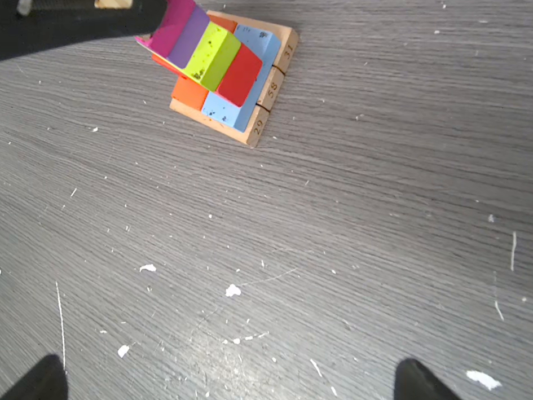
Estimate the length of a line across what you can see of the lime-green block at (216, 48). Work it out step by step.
Real size ≈ 2.9 cm
Endpoints: (198, 82), (227, 30)
Size in the image = √((227 − 198)² + (82 − 30)²) = 60 px
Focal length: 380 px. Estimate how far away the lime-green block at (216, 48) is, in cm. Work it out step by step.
Distance = focal length × real size ÷ size in the image = 380 × 2.9 ÷ 60 = 18.4 cm
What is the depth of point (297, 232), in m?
0.232
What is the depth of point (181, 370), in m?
0.256
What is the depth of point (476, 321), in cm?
17.9
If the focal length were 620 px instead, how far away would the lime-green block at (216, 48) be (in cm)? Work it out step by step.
Distance = focal length × real size ÷ size in the image = 620 × 2.9 ÷ 60 = 30.0 cm
